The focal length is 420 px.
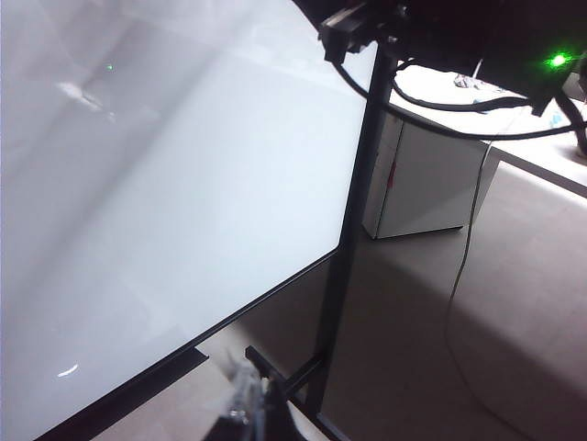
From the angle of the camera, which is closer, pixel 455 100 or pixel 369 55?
pixel 369 55

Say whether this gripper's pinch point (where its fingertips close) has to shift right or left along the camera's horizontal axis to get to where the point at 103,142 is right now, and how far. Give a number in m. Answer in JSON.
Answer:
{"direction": "left", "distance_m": 0.157}

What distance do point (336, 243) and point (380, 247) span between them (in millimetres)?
1150

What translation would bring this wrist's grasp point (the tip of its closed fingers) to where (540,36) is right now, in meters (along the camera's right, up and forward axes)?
(0.131, 0.132, 0.118)

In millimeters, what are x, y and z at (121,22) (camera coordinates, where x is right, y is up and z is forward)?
(-137, 152, 319)

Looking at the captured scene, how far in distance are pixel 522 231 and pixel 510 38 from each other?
2.049 metres

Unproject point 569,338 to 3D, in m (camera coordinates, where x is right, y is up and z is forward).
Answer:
(0.970, -0.423, 1.514)

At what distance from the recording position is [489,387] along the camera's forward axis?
133.1 centimetres

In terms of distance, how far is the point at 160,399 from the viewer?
4.024 ft

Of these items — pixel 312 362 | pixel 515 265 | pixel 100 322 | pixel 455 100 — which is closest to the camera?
pixel 100 322

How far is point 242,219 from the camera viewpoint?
52.5 centimetres

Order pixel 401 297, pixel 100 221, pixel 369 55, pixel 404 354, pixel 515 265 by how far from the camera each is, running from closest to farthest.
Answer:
pixel 100 221, pixel 369 55, pixel 404 354, pixel 401 297, pixel 515 265

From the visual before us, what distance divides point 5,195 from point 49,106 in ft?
0.246

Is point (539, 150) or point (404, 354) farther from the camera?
point (404, 354)

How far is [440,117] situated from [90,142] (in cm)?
99.6

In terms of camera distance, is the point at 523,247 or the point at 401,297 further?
the point at 523,247

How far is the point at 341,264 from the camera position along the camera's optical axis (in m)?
0.801

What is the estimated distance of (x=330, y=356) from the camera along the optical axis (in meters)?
0.974

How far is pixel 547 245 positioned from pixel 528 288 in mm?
362

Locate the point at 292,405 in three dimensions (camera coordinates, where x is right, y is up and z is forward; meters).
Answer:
(-0.026, -0.523, 1.189)

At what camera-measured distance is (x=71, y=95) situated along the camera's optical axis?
0.317m

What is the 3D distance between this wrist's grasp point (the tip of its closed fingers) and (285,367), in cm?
131.6

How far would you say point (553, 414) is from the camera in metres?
1.266

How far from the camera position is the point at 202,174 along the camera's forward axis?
1.453ft

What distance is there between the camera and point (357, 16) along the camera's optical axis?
23.0 cm

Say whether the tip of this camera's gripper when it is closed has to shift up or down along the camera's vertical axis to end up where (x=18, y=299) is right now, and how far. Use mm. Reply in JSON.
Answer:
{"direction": "down", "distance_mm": 29}

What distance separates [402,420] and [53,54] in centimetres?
125.0
